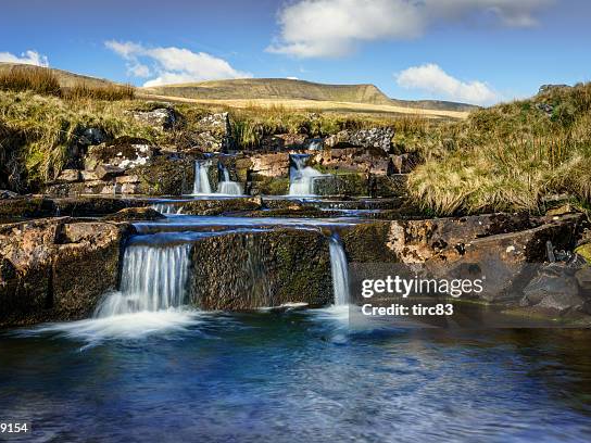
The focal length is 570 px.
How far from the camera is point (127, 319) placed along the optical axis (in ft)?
22.6

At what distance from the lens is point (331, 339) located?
6193mm

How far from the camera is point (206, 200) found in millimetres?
10996

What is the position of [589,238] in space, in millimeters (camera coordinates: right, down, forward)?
(4192, 240, 8135)

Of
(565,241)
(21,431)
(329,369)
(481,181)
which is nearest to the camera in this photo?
(21,431)

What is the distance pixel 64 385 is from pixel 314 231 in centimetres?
411

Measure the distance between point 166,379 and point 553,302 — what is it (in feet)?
15.6

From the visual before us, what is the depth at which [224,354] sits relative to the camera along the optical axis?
562 centimetres

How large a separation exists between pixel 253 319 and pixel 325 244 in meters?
1.66

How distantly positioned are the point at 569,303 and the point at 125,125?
1626cm

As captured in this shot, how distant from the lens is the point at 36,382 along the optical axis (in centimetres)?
478

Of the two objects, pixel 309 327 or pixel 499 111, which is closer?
pixel 309 327

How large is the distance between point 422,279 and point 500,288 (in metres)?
1.10

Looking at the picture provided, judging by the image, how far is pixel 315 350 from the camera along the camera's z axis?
229 inches

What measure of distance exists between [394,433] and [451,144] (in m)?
12.6

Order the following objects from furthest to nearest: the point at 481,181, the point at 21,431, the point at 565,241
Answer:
the point at 481,181, the point at 565,241, the point at 21,431

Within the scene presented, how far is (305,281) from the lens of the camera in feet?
25.3

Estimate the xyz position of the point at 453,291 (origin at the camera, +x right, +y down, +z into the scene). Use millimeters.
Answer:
(2246, 996, 8081)

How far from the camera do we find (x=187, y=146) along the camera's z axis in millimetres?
19973

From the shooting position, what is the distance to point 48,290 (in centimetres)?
686

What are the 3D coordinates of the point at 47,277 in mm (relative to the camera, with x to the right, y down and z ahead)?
(-3018, 680, 6856)

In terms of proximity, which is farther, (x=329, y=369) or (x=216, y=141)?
(x=216, y=141)

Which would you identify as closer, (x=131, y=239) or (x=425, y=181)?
(x=131, y=239)
